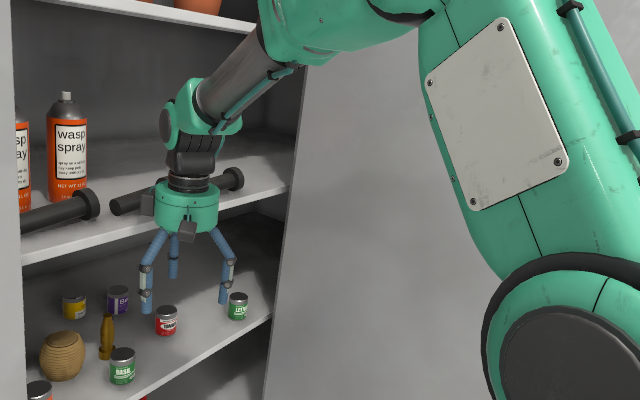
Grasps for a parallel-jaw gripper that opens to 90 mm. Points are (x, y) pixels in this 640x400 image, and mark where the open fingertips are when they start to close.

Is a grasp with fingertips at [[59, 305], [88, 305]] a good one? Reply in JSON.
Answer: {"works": true}

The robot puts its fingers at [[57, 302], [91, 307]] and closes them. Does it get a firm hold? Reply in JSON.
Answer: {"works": true}

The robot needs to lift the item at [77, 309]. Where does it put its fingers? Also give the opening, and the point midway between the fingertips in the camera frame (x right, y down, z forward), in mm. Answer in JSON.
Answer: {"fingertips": [[58, 306], [90, 303]], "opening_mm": 67, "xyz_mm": [-584, 250, 1151]}

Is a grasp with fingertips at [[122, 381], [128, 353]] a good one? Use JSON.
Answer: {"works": true}

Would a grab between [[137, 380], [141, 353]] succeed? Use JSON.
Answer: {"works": false, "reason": "slips"}

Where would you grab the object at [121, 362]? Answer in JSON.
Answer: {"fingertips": [[104, 368], [140, 365]]}

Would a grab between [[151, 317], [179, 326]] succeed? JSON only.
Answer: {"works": true}

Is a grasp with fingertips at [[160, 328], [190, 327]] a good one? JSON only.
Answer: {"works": false, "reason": "slips"}

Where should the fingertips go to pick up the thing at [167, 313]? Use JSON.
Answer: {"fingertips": [[151, 322], [180, 321]]}

